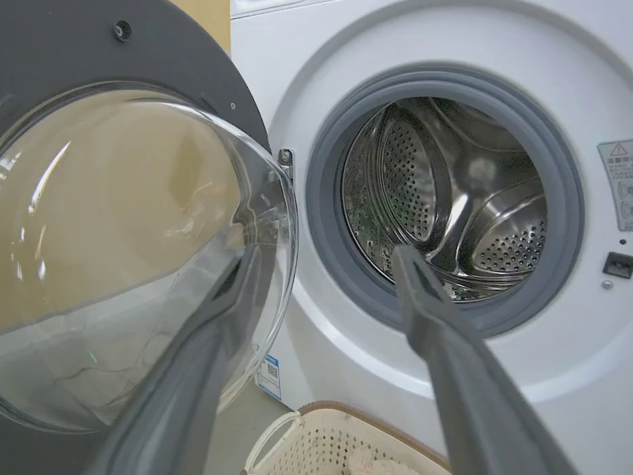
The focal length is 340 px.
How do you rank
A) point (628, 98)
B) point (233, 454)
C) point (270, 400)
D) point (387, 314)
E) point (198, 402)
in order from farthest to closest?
point (270, 400) > point (233, 454) > point (387, 314) > point (628, 98) > point (198, 402)

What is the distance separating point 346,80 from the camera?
41.6 cm

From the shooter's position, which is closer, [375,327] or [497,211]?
[375,327]

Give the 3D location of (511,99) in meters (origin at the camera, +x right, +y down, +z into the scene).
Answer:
(0.186, -0.131, 0.310)

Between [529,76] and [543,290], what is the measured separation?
213 mm

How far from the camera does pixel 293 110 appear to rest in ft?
1.553

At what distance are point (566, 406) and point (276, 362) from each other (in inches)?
18.74

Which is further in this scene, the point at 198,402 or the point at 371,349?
the point at 371,349

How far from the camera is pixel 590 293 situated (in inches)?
12.48

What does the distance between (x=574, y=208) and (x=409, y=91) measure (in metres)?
0.204

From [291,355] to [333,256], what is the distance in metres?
0.231

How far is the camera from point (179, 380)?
65 mm

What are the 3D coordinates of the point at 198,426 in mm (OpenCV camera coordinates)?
(-23, 37, 64)

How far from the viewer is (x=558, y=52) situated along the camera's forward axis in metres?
0.279

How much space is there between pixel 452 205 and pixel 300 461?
23.00 inches

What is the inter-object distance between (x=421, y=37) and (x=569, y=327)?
0.340 metres

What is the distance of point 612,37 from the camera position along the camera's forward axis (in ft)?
0.808

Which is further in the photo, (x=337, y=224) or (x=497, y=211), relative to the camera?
(x=497, y=211)

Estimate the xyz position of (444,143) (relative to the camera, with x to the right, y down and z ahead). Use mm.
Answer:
(274, -200, 707)

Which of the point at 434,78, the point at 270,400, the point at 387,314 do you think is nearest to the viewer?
the point at 434,78

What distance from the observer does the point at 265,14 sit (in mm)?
439

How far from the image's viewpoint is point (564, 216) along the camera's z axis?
1.014 feet

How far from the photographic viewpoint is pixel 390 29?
0.365 m
